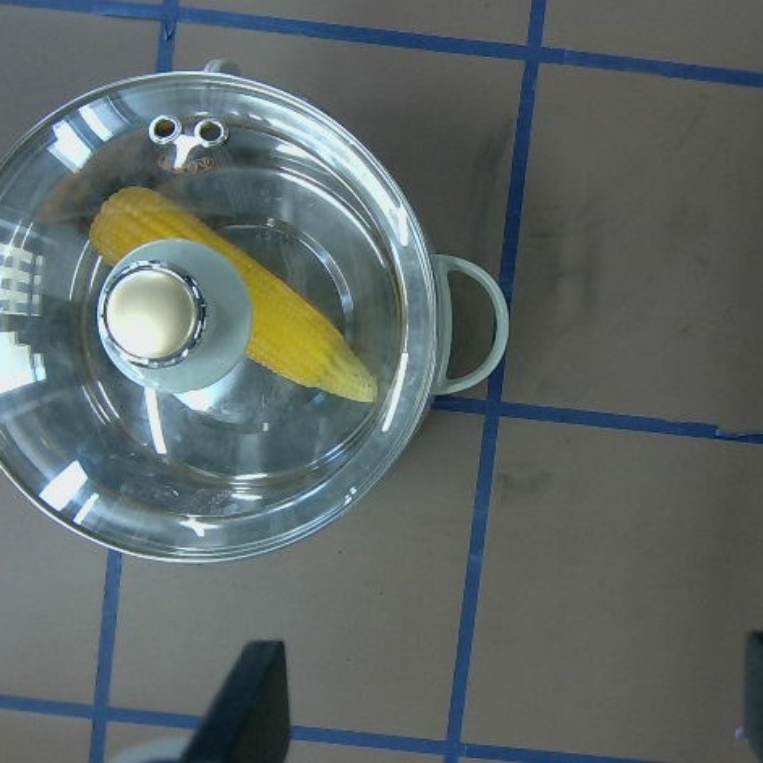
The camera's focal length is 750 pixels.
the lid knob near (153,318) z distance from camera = 30.5 centimetres
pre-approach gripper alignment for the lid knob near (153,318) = 13.5 centimetres left / 6.8 centimetres up
